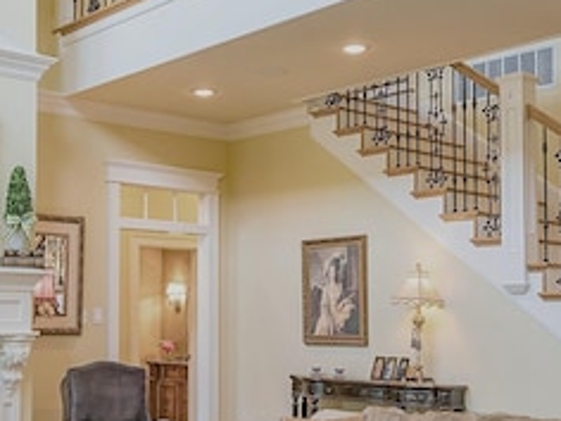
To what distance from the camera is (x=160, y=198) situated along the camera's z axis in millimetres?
9510

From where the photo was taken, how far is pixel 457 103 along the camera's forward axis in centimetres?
843

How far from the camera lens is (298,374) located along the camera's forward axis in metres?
8.04

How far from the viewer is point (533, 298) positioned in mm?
6573

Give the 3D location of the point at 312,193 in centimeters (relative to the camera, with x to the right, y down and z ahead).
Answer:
(27, -14, 817)

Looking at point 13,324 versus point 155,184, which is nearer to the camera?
point 13,324

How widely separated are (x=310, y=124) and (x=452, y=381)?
2567 mm

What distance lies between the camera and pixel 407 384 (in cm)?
697

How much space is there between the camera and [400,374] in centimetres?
721

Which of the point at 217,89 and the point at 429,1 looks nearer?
the point at 429,1

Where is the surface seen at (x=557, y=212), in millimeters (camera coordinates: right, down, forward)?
(2205, 28, 7618)

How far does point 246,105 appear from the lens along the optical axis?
7.96 metres

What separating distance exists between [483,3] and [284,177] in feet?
11.3

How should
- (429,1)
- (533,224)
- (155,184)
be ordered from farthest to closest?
(155,184)
(533,224)
(429,1)

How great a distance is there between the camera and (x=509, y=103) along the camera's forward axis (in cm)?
677

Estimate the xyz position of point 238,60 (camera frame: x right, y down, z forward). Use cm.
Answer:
(-29, -101, 641)

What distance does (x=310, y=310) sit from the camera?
318 inches

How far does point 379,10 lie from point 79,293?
11.7 feet

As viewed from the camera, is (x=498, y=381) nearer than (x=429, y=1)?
No

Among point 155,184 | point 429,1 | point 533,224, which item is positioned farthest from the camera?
point 155,184

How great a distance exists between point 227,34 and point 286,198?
2.70 metres

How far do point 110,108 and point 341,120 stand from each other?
1943 millimetres

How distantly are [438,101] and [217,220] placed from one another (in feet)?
7.44
